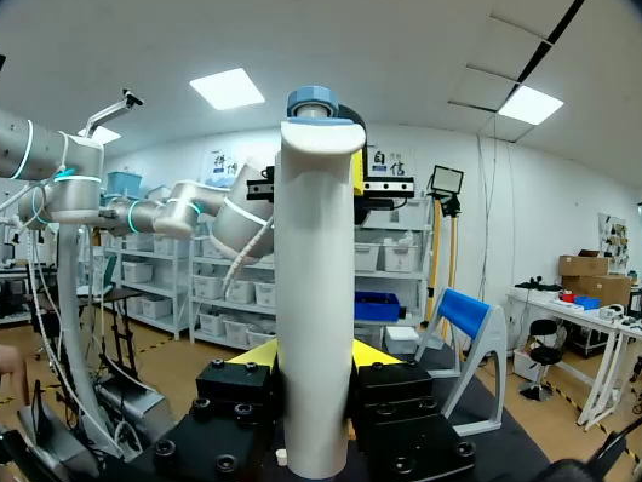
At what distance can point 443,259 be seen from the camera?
250.5 cm

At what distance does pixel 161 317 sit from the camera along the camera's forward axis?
2.663m

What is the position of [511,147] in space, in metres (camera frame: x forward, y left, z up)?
(2.476, -2.484, 1.239)

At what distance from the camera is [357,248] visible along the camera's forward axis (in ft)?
6.822

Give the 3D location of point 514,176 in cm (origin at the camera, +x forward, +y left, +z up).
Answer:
(246.1, -242.6, 83.1)

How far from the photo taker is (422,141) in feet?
8.732

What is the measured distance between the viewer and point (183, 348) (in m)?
2.219

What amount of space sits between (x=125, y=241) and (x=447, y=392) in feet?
12.431

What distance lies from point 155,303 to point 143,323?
446mm

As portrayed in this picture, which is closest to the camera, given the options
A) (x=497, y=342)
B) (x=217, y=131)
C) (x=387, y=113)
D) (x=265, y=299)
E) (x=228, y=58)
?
(x=497, y=342)

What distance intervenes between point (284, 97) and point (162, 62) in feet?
4.256

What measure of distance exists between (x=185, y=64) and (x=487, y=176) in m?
3.381

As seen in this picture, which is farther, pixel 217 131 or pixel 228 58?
pixel 217 131

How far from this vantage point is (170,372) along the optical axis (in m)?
1.671

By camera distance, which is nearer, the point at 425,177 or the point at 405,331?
the point at 405,331

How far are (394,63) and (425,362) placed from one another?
2.093 meters

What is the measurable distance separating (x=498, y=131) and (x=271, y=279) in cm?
323.1

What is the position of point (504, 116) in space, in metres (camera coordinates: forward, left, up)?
(2.013, -2.008, 1.372)

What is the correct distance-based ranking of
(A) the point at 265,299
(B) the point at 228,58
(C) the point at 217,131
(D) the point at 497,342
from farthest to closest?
1. (C) the point at 217,131
2. (A) the point at 265,299
3. (B) the point at 228,58
4. (D) the point at 497,342

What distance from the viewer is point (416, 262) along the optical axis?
2480 millimetres

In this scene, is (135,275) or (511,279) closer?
(511,279)

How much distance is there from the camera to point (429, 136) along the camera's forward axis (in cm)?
265.2

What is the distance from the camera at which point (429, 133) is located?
265.2cm
